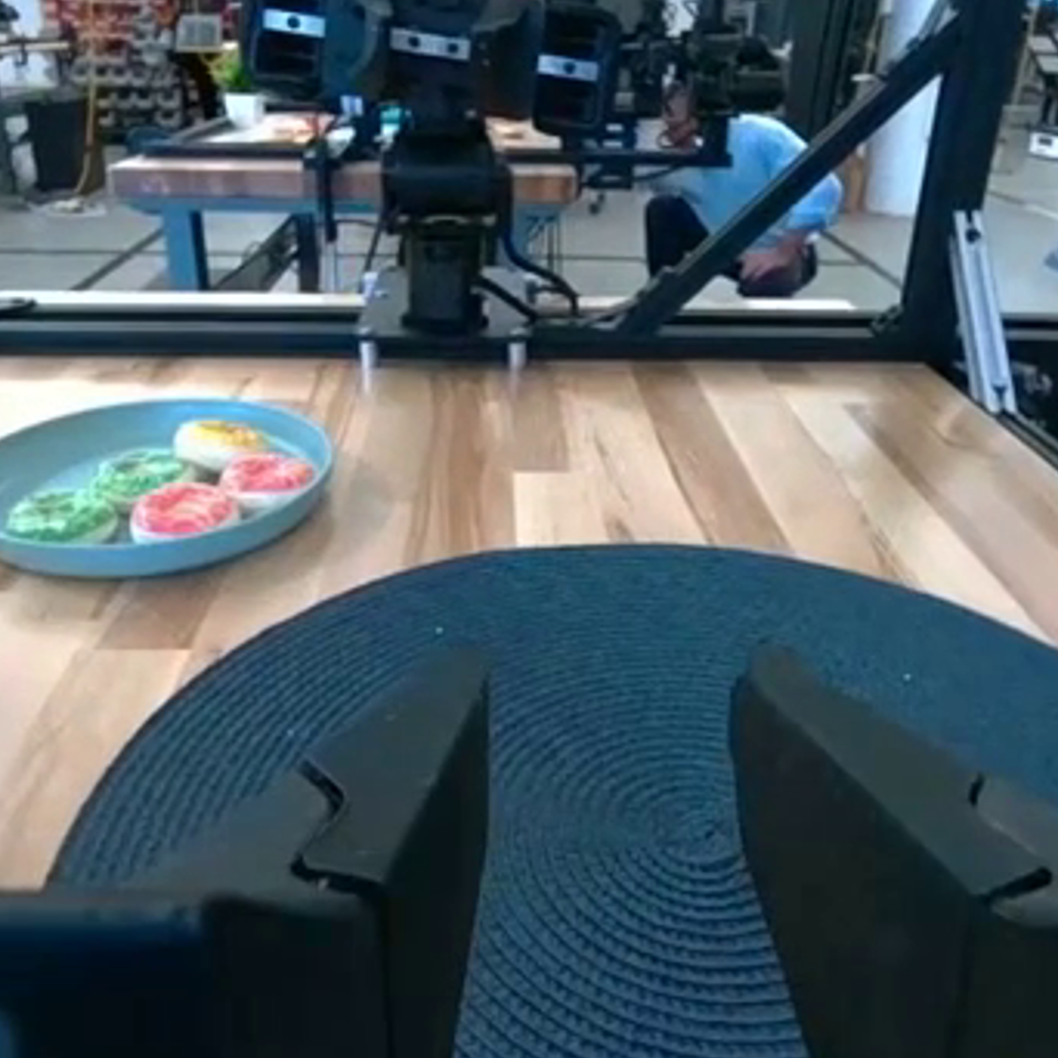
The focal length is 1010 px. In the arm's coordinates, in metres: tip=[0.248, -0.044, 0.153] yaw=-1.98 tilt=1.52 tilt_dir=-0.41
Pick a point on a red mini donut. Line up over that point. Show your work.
Red mini donut: at (190, 508)
Spot straight below the gripper: below the picture
Error right in the picture ~ -0.171 m
Error up in the picture ~ 0.343 m
Picture right, in the arm's axes = (cos(yaw), sin(yaw)) = (cos(-1.98), sin(-1.98)) = (-0.398, -0.917)
Picture up, in the arm's axes = (-sin(yaw), cos(yaw)) = (0.917, -0.398)
Move = error right * picture right + error up * picture up = -0.171 * (-0.398, -0.917) + 0.343 * (0.917, -0.398) = (0.383, 0.020) m
Target = tip + move = (0.248, -0.044) + (0.383, 0.020) = (0.631, -0.024) m
Distance to move = sqrt(0.383**2 + 0.020**2) = 0.384 m
Already lined up (within 0.02 m)? 0.384 >= 0.02, so no
